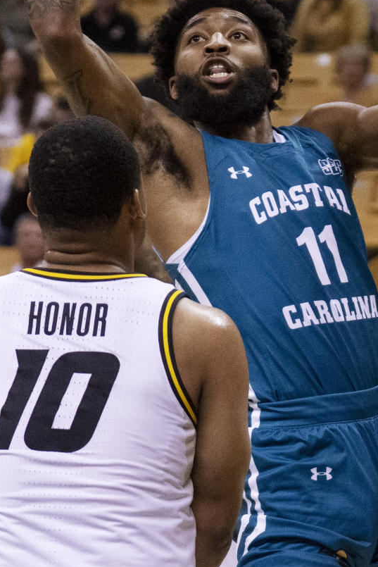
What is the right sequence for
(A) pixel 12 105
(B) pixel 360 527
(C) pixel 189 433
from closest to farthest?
1. (C) pixel 189 433
2. (B) pixel 360 527
3. (A) pixel 12 105

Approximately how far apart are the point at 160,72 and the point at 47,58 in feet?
3.33

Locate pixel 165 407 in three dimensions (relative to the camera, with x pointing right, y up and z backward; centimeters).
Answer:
(-4, -22, -500)

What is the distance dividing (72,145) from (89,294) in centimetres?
30

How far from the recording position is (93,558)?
16.0ft

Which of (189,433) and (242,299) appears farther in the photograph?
(242,299)

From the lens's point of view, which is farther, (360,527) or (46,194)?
(360,527)

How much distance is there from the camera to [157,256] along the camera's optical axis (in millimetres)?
7893

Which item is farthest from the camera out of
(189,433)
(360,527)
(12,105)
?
(12,105)

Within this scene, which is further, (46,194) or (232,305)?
(232,305)

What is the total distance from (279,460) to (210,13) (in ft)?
5.35

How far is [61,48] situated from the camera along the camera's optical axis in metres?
6.89

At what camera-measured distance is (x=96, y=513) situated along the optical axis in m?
4.89

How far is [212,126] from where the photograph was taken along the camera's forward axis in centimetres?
741

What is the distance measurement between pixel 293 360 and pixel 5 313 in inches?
57.5

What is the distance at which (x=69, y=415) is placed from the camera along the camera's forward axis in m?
4.96

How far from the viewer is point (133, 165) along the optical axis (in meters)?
5.37

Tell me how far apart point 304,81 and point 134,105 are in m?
12.3

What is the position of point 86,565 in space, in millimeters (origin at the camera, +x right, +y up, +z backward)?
(-176, -487, -4882)

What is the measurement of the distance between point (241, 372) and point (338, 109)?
252 cm

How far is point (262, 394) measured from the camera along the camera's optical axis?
6.56 meters

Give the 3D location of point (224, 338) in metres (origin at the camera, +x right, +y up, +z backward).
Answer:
(0.06, -0.10, -5.10)

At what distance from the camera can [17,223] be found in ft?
55.3
